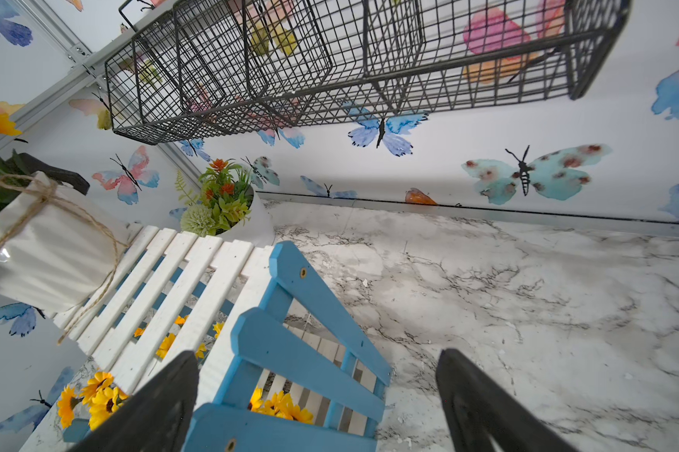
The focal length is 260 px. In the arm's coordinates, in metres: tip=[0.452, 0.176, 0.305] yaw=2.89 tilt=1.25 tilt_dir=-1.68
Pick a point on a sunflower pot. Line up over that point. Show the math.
Sunflower pot: at (50, 265)
Spot straight below the gripper: (413, 444)
Error right in the picture: about -0.212 m
Error up in the picture: about 0.083 m
Picture right, in the arm's axes = (cos(yaw), sin(yaw)) = (cos(2.89), sin(2.89)) = (-0.969, 0.249)
Picture up, in the arm's axes = (-sin(yaw), cos(yaw)) = (-0.249, -0.969)
Move = error right * picture right + error up * picture up = -0.212 * (-0.969, 0.249) + 0.083 * (-0.249, -0.969) = (0.185, -0.133) m
Goal = tip + move = (0.452, 0.176) + (0.185, -0.133) = (0.637, 0.043) m
Distance to move = sqrt(0.185^2 + (-0.133)^2) = 0.228 m
Lined up before moving (within 0.02 m)? 0.228 >= 0.02, so no
